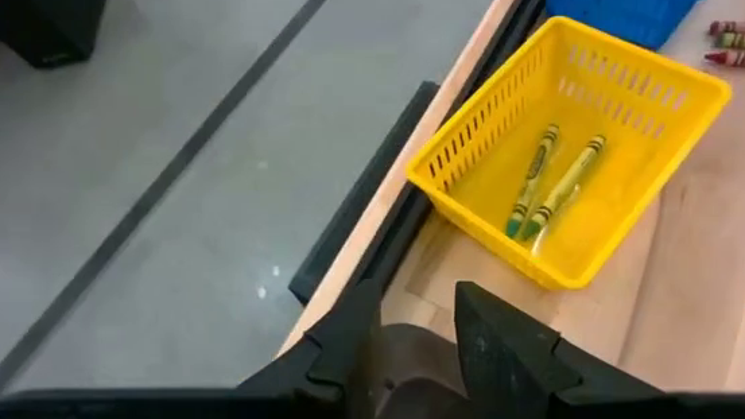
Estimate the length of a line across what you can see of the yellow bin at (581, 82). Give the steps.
Real span ~ 11.5 cm
Edges: (490, 77), (651, 200)
Span in the image = sqrt((651 - 490)**2 + (200 - 77)**2) = 203 px
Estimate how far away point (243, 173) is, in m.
1.40
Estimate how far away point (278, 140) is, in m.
1.43
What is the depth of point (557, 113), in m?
0.31
